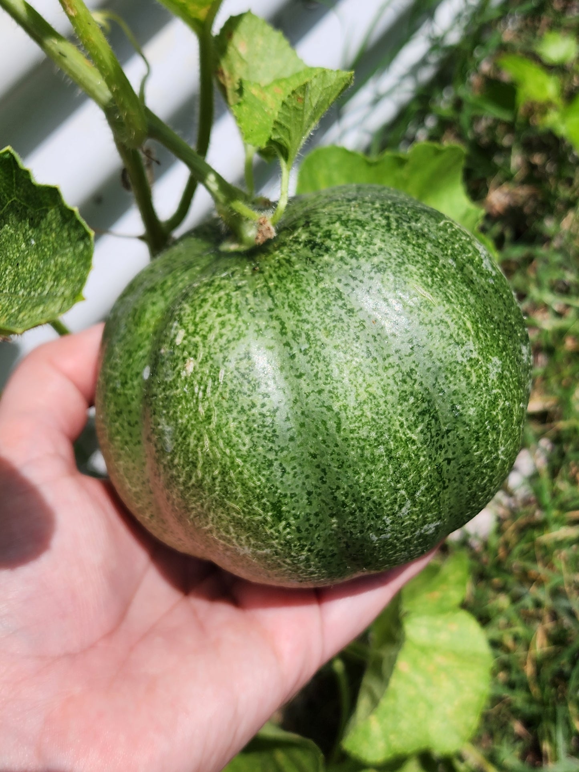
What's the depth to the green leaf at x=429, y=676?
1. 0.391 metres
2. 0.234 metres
1
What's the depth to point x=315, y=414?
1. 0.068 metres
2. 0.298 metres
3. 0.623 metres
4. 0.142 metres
2
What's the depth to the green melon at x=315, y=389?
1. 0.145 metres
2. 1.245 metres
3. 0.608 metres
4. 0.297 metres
4
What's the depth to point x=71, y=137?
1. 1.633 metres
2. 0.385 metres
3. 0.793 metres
2
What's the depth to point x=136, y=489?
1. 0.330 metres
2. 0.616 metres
1
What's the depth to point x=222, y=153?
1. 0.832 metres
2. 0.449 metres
2
